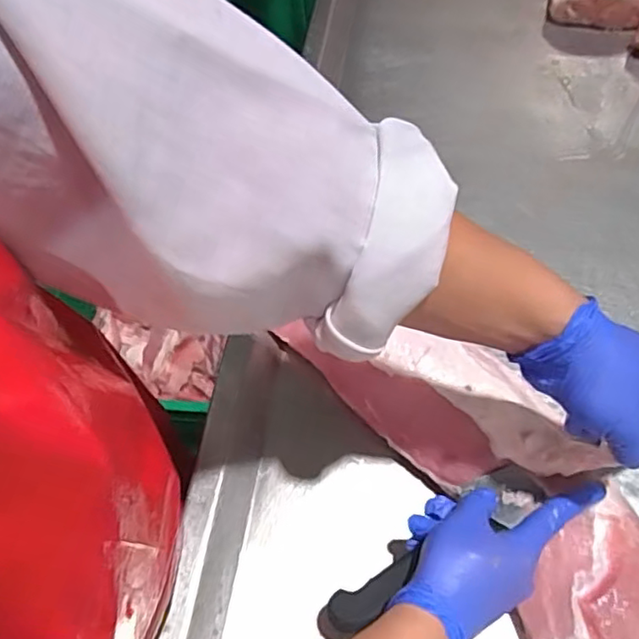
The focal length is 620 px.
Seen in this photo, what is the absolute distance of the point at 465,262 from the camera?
0.33 m

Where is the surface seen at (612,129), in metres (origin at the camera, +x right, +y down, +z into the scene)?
(0.356, -0.229, 0.746)

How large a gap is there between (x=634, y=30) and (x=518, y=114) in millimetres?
209

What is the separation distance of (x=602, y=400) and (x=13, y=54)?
0.33 m

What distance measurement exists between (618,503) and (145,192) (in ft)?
1.33

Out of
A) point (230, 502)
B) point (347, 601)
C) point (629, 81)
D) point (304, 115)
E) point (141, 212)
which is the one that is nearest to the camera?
point (141, 212)

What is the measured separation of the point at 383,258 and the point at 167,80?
12.3 centimetres

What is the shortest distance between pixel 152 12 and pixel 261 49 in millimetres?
49

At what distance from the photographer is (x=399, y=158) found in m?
0.31

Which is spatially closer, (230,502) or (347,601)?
(347,601)

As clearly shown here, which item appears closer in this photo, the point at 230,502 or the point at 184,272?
the point at 184,272

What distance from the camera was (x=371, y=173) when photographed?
0.30 m

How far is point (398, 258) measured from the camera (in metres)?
0.31

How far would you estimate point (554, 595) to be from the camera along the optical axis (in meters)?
0.42

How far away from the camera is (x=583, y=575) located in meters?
0.42

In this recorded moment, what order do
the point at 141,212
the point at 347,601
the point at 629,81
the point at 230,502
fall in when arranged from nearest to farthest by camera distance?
the point at 141,212, the point at 347,601, the point at 230,502, the point at 629,81

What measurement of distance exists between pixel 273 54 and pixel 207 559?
1.230 ft

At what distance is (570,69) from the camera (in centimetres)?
81.1

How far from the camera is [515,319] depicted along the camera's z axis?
340mm

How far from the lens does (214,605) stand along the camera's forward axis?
0.48 metres

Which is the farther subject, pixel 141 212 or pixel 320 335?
pixel 320 335

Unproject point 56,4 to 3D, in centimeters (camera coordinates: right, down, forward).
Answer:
(-9.2, -11.1, 23.2)

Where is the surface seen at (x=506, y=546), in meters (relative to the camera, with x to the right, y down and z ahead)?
(0.123, 0.149, 0.394)
